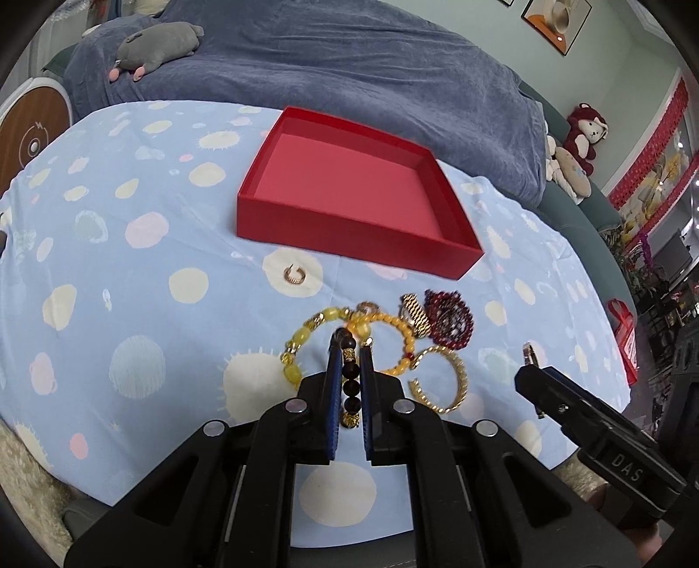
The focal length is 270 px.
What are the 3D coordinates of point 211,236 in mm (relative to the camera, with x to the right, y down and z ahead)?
(-125, -43, 217)

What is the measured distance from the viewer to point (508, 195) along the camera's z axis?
3.426 feet

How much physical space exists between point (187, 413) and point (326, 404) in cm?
11.8

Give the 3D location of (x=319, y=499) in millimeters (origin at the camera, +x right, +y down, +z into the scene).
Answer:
(-19, 136, 128)

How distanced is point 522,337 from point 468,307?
99 millimetres

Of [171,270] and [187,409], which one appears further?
[171,270]

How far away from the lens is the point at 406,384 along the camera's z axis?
7.79 inches

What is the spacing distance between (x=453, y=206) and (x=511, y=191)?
99.8 cm

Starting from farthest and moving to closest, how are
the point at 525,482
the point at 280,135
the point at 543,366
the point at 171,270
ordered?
the point at 280,135 → the point at 543,366 → the point at 171,270 → the point at 525,482

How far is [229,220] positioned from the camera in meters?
0.233

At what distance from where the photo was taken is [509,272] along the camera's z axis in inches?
13.76

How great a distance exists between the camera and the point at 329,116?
1.135 feet

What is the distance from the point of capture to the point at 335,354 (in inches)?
4.49

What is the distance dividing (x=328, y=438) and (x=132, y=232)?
0.818 ft

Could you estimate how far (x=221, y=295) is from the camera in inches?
7.49

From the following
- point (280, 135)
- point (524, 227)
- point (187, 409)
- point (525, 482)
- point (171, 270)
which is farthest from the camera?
point (524, 227)

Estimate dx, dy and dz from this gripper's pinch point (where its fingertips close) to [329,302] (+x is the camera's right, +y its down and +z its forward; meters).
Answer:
(-0.017, -0.020, 0.090)

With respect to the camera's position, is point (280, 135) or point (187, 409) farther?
point (280, 135)

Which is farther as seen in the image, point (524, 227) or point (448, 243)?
point (524, 227)

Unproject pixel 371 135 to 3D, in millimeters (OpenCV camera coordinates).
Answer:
(33, -232, 374)

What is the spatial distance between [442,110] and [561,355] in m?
1.168

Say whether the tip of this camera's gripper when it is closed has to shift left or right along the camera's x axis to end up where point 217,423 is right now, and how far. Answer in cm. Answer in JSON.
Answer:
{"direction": "left", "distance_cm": 4.1}

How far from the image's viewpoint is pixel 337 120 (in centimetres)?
35.1

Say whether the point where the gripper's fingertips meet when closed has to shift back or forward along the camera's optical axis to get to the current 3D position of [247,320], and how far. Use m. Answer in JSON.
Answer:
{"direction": "forward", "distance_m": 0.056}

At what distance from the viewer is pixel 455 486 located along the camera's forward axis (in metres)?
0.044

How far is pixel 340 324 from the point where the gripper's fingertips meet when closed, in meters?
0.081

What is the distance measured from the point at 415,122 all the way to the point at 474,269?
77.9cm
